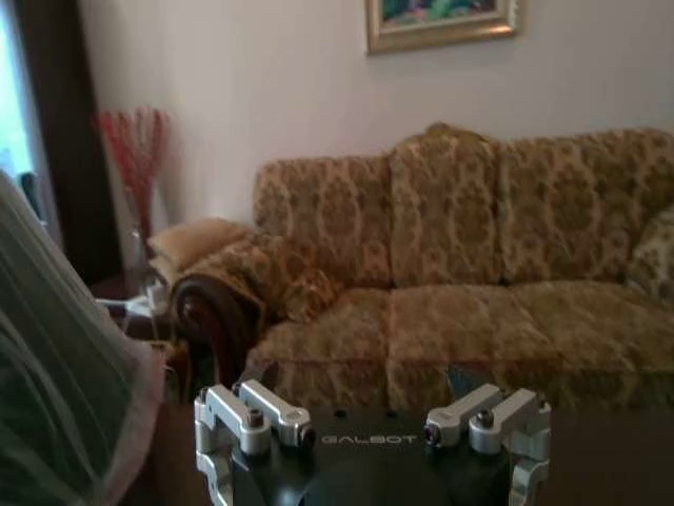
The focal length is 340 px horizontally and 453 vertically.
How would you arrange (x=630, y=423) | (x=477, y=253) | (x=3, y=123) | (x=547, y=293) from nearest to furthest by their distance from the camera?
(x=630, y=423), (x=547, y=293), (x=477, y=253), (x=3, y=123)

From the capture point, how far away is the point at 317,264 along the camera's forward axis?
5.955 feet

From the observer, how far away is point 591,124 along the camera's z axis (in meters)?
1.839

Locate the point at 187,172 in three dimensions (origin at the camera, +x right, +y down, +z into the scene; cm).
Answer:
(-101.5, -41.9, 224.8)

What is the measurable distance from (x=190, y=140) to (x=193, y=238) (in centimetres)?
65.4

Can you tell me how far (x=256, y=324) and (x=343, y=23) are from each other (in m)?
1.373

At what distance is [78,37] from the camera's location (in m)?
2.123

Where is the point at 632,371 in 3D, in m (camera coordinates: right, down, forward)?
(0.916, 0.271, 1.076)

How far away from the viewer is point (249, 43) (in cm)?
205.3

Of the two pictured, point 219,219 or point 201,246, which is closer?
point 201,246

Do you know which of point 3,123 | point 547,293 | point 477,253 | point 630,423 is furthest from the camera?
point 3,123

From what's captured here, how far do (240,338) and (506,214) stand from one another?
131.4 cm

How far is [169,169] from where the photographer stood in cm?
226.6

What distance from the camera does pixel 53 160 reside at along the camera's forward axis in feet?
6.375

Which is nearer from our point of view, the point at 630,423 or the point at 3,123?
the point at 630,423

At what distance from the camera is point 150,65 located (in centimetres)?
216.8

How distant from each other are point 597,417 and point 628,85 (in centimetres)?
167.0

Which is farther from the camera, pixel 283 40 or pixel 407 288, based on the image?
pixel 283 40

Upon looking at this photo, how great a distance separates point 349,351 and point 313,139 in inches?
46.11

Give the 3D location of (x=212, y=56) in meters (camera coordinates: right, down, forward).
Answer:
(-0.799, -0.926, 2.099)

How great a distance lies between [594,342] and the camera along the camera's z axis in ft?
3.775

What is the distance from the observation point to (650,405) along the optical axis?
3.534 feet

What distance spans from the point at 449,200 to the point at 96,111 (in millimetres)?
2273
